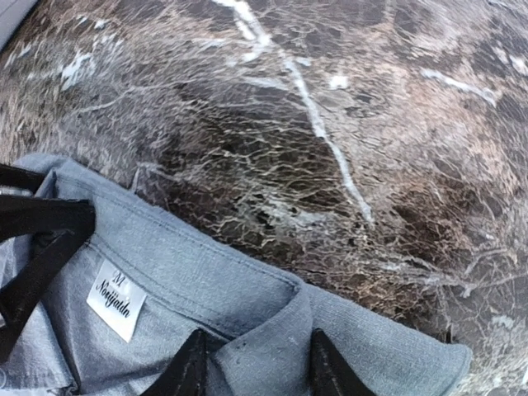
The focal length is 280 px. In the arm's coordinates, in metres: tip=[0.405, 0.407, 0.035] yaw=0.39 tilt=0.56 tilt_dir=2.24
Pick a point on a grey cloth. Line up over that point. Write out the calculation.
Grey cloth: at (259, 313)
Spot straight below the gripper: (257, 342)
Gap right in the picture ~ 0.000 m
Gap up in the picture ~ 0.012 m
Picture right, in the arm's axes = (cos(yaw), sin(yaw)) = (cos(0.39), sin(0.39)) = (0.925, 0.380)
Picture up, in the arm's axes = (-sin(yaw), cos(yaw)) = (-0.380, 0.925)
Move = gap right * picture right + gap up * picture up = 0.000 * (0.925, 0.380) + 0.012 * (-0.380, 0.925) = (-0.005, 0.011) m
Target = tip + move = (0.405, 0.407) + (-0.005, 0.011) = (0.400, 0.418) m
Distance to move = sqrt((-0.005)**2 + 0.011**2) = 0.012 m
Already lined up (within 0.02 m)? 0.012 < 0.02, so yes
